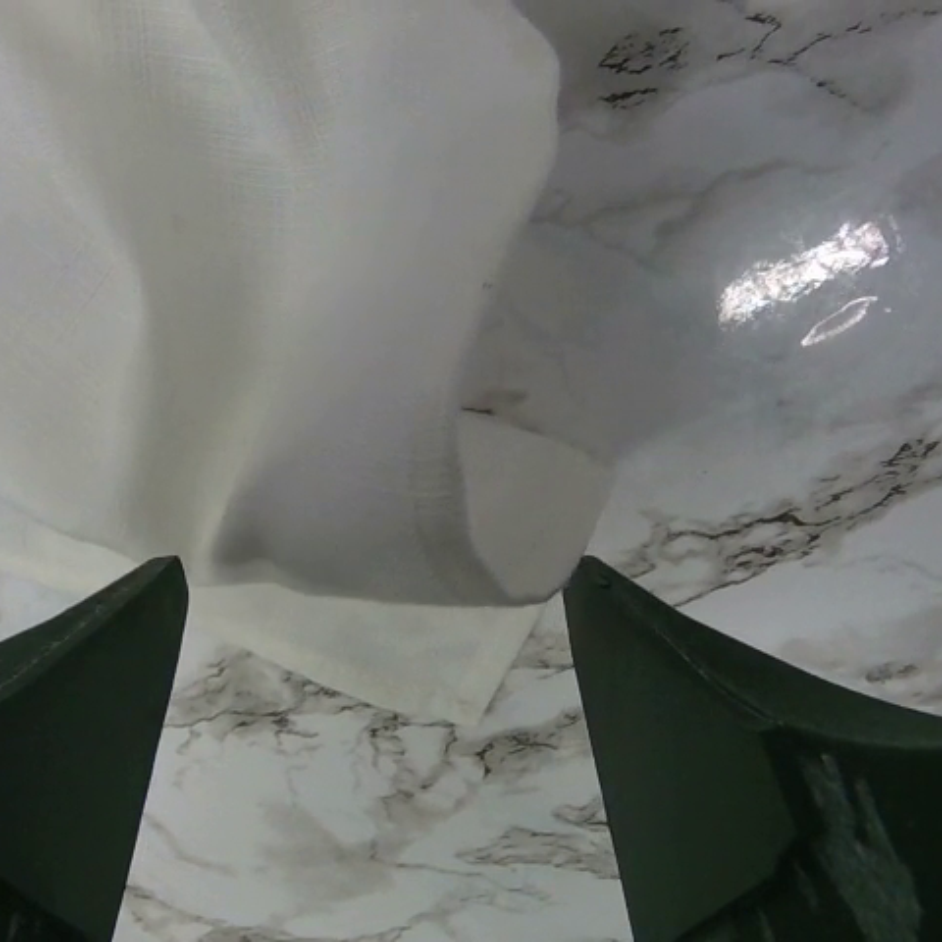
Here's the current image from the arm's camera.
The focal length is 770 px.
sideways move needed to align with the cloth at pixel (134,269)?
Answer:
It's 2.1 inches to the left.
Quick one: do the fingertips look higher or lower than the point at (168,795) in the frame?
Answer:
In the frame, the fingertips appear higher than the point at (168,795).
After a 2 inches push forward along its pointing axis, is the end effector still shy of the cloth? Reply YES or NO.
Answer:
YES.
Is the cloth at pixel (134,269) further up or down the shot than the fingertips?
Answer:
In the shot, the cloth at pixel (134,269) appears further up.
